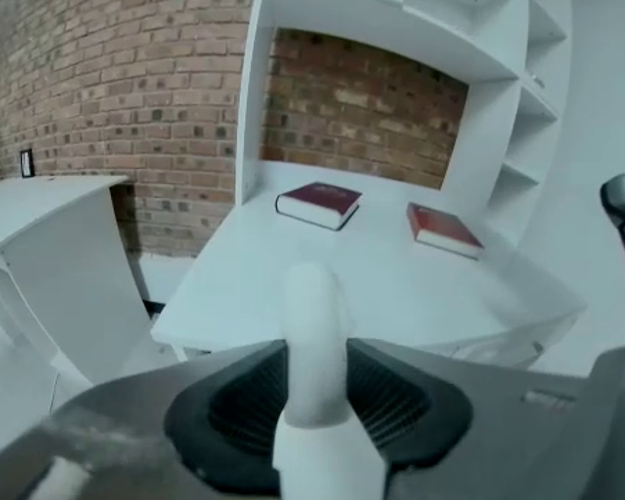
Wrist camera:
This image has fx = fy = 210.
From the camera's viewpoint, the farther of the spot at pixel (x=397, y=90) and the spot at pixel (x=463, y=68) is the spot at pixel (x=397, y=90).
Measured from the camera, the spot at pixel (x=406, y=50) is 442mm away.
Looking through the camera, the spot at pixel (x=119, y=148) is about 587mm away.
The camera is separated from the spot at pixel (x=354, y=150) by 699mm.
In camera coordinates, the spot at pixel (x=236, y=333) has a depth of 199mm.
From the lens, the spot at pixel (x=476, y=146) is about 535mm away.
